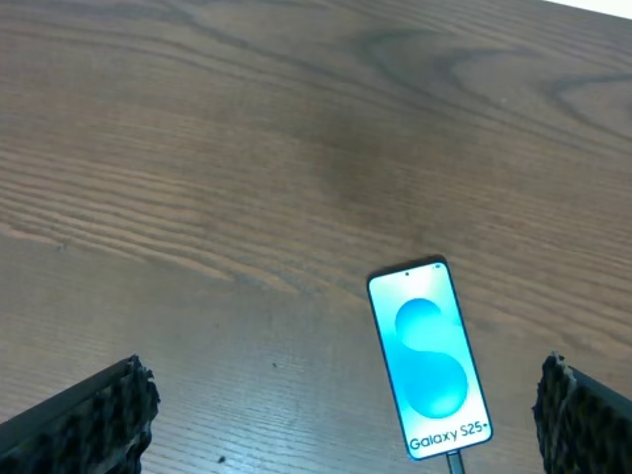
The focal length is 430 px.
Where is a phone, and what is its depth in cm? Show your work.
Position in the image: (434, 382)
Opposite edges: (403, 263), (452, 450)
Apparent span = √((452 − 403)² + (450 − 263)²) = 193 px
Real span ≈ 16.4 cm
Distance = focal length × real span / apparent span = 430 × 16.4 / 193 = 36.5 cm
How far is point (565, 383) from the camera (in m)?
0.09
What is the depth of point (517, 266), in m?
0.40
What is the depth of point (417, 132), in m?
0.41
